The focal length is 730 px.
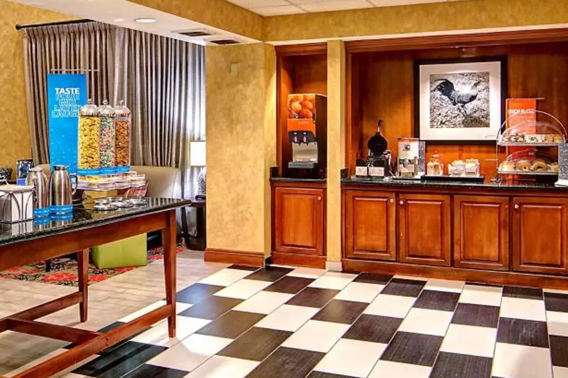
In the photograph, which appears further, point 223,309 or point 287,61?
point 287,61

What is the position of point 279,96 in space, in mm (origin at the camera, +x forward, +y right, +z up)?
(7779, -73, 930)

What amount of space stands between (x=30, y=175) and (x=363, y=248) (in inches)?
155

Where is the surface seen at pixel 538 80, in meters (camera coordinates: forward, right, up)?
(7.44, 2.39, 0.99)

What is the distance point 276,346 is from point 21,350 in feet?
5.38

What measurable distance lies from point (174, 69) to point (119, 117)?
174 inches

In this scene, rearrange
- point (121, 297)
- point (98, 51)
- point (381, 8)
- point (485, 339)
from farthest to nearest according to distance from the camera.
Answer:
point (98, 51), point (381, 8), point (121, 297), point (485, 339)

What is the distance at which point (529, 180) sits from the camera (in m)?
7.15

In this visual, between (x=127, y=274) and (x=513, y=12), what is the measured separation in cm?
425

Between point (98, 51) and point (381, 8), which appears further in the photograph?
point (98, 51)

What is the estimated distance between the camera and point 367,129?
802cm

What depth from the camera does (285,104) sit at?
7.81 m

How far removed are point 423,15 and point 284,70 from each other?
1.55m

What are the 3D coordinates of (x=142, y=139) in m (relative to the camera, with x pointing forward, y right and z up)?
(9.30, -1.82, 0.61)

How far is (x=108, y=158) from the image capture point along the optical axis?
4.69 m

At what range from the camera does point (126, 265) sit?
7.57 meters

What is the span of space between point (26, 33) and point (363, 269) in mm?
5825

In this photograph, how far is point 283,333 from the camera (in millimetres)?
5021

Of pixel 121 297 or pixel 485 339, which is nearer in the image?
pixel 485 339

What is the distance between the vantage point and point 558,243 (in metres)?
6.66

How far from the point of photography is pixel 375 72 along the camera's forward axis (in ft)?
26.3

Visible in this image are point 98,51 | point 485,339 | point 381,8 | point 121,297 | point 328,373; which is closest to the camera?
point 328,373

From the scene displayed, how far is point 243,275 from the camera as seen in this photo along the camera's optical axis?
714 centimetres
